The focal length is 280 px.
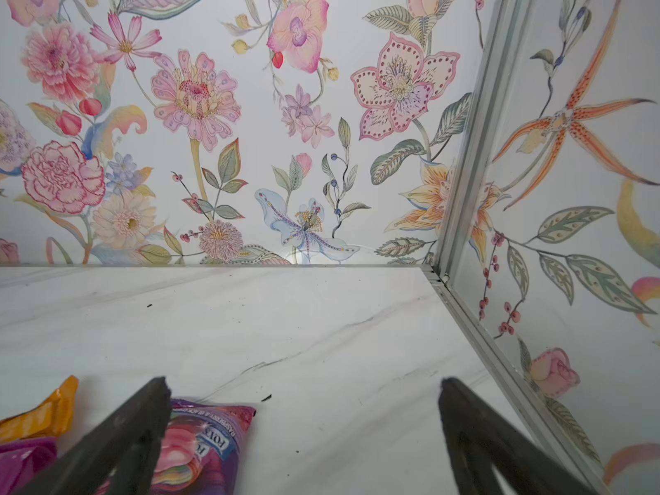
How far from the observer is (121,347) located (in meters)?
0.360

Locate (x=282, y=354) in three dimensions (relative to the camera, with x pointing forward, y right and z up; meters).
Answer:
(0.374, -0.066, -0.134)

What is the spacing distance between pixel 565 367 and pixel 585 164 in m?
0.226

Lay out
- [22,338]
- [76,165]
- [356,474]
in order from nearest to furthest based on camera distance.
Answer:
[356,474], [22,338], [76,165]

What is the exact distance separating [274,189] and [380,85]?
0.255 metres

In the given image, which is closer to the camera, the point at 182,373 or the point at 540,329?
the point at 182,373

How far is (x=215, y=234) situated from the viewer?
56.1 centimetres

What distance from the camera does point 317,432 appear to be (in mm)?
296

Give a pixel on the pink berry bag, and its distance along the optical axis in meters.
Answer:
[211,441], 0.242 meters

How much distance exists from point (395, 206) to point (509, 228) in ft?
0.623

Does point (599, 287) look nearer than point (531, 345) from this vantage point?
Yes

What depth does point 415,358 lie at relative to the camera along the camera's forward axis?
389mm

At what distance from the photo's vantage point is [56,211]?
499 millimetres

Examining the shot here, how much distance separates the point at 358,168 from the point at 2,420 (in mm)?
564

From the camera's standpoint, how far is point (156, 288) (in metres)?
0.467

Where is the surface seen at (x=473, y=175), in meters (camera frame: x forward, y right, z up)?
(0.514, 0.249, 0.121)

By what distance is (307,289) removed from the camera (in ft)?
1.618

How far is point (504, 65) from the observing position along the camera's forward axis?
1.455 ft
